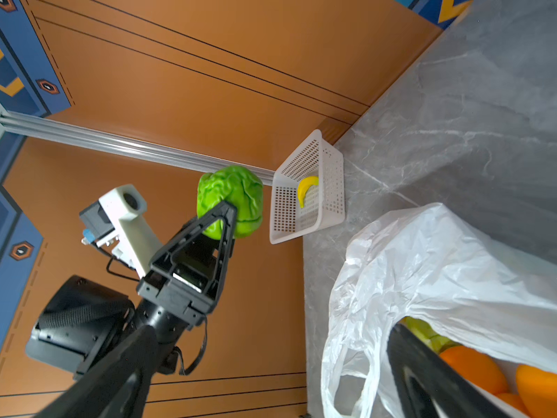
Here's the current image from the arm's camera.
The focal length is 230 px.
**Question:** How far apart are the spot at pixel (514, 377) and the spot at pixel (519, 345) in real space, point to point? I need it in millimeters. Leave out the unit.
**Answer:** 173

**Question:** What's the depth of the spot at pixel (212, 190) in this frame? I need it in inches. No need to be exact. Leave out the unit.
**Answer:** 8

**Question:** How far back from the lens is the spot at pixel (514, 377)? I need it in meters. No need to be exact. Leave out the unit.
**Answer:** 0.29

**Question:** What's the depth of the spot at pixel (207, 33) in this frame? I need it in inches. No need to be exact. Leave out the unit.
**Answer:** 18

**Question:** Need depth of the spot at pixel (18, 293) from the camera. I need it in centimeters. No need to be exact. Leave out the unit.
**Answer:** 55

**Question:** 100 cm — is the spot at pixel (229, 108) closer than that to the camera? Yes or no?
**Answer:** Yes

